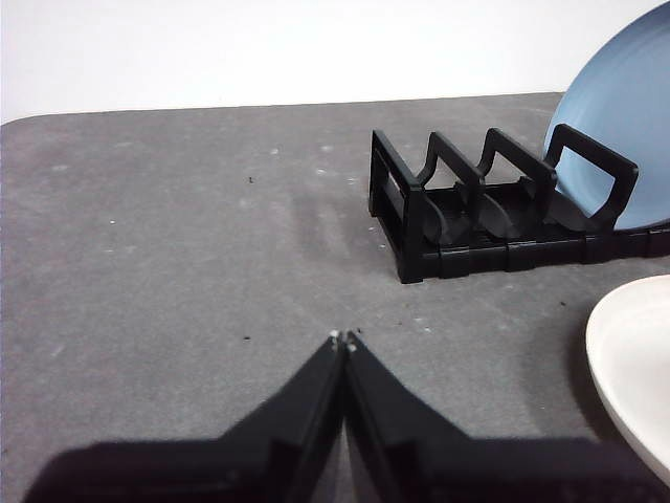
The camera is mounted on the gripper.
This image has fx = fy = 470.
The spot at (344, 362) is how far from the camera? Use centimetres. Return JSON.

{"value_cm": 11.0}

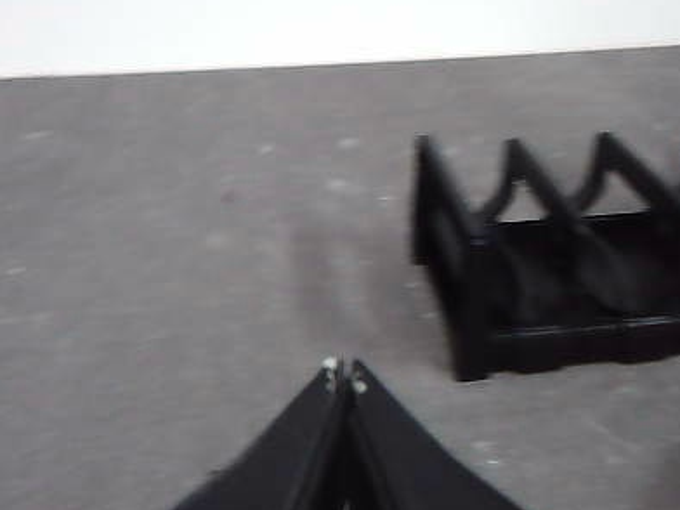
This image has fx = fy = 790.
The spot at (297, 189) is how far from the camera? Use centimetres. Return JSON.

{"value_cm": 55.1}

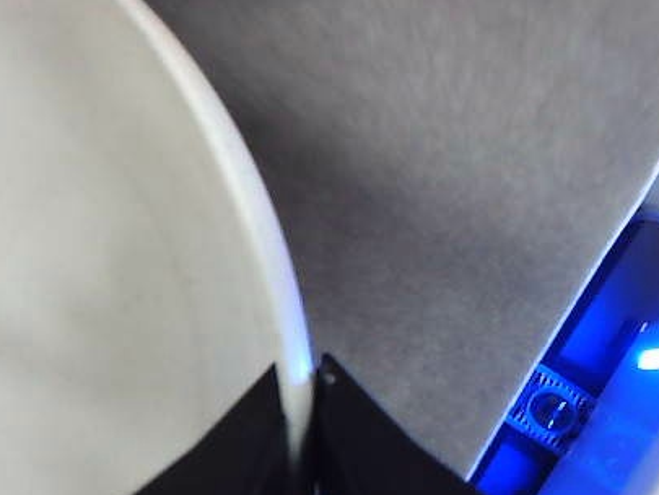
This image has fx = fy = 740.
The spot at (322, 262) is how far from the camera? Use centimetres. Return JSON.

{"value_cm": 27.6}

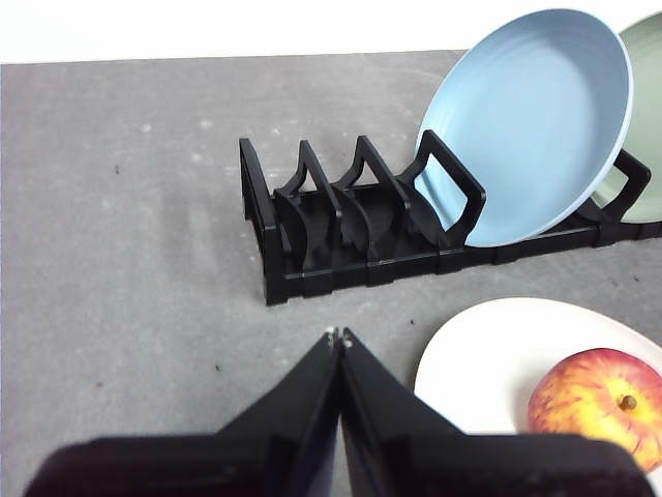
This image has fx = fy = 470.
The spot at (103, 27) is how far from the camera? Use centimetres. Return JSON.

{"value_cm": 62.6}

